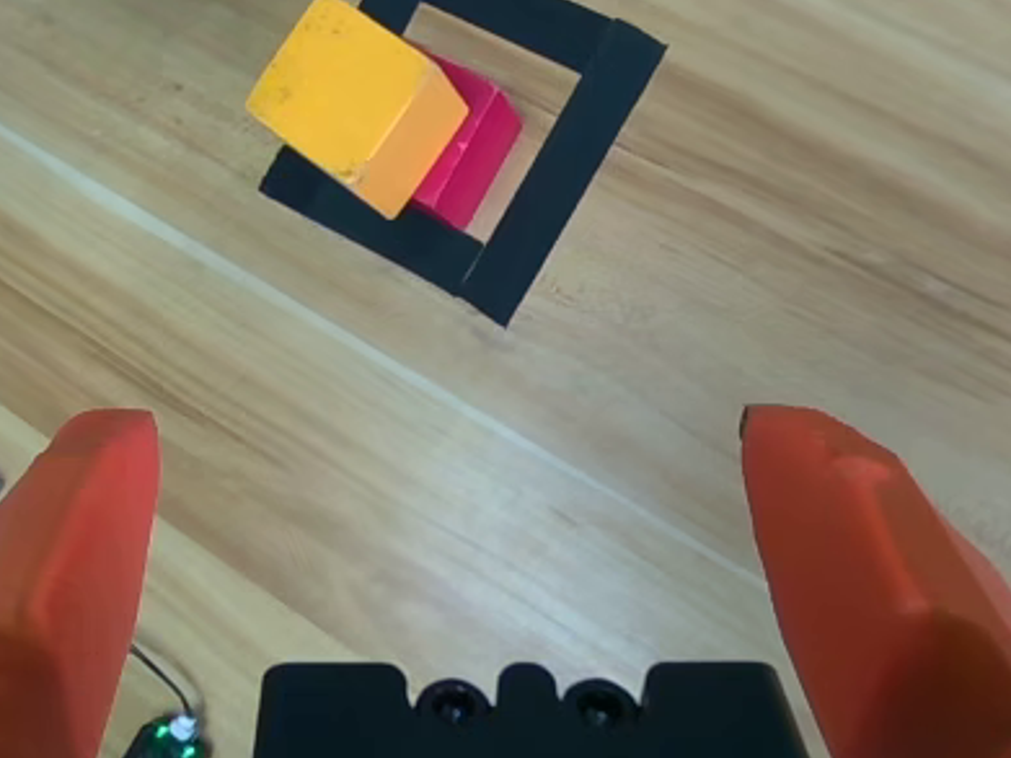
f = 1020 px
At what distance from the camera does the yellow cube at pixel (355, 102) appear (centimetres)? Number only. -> 26.1
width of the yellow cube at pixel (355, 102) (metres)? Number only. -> 0.052
